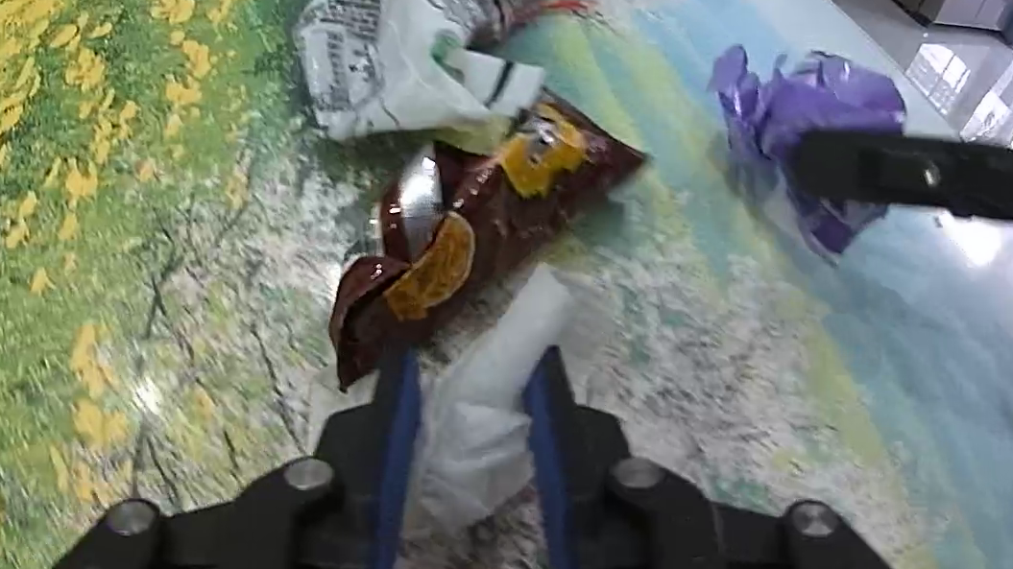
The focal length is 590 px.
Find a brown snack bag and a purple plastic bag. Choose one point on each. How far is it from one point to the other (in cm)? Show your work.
Brown snack bag: pixel (511, 200), depth ≈ 14.9 cm
Purple plastic bag: pixel (826, 91), depth ≈ 13.7 cm
Difference in the image plane ≈ 9.1 cm
Depth difference = 14.9 − 13.7 = 1.2 cm
Total distance = √(difference in the image plane² + depth difference²) = √(9.1² + 1.2²) = 9.2 cm
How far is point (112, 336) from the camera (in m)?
0.14
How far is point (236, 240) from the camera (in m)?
0.16
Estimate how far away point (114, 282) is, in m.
0.15
